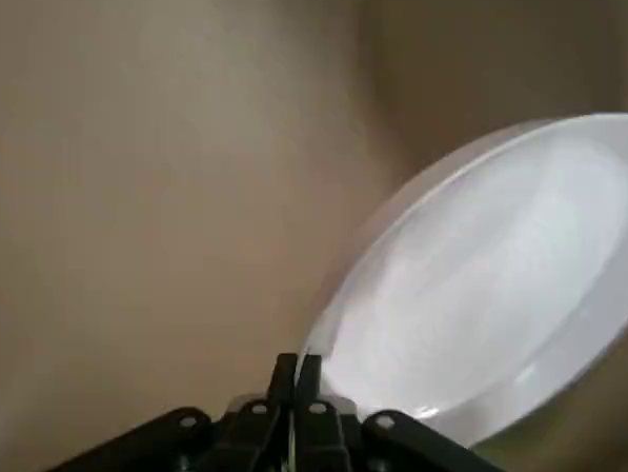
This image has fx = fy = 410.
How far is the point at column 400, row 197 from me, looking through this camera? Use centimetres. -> 12.5 cm.
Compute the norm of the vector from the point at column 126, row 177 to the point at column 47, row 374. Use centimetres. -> 30.2 cm.
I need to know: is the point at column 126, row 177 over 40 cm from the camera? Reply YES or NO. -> NO.
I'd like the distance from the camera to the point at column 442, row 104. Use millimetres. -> 258 mm.
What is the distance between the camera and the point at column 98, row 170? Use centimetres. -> 29.2 cm.
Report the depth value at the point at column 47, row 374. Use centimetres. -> 45.6 cm.
